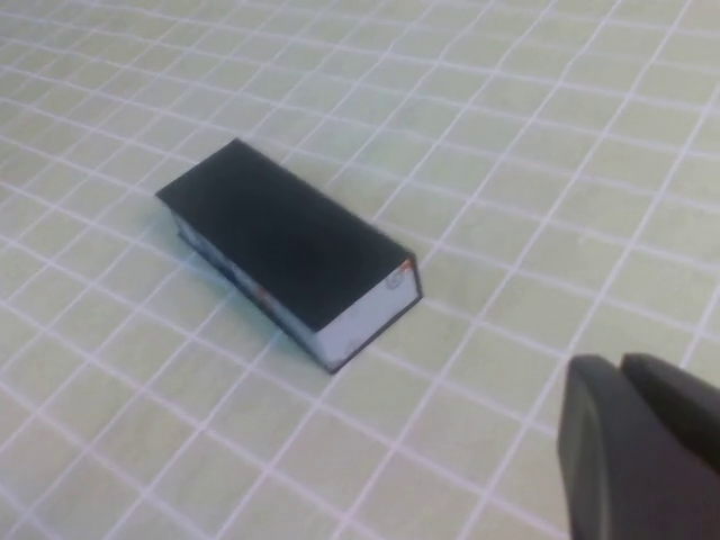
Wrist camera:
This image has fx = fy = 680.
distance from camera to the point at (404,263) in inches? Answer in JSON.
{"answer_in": 14.1}
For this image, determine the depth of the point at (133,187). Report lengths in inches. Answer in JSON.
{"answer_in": 21.3}
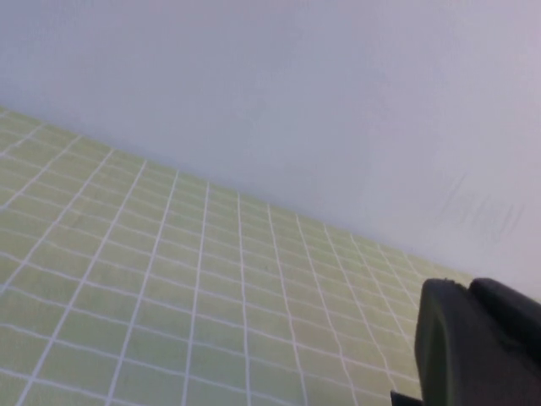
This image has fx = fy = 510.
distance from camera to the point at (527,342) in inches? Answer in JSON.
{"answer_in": 3.3}
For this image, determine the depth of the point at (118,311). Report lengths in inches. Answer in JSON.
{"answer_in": 16.5}
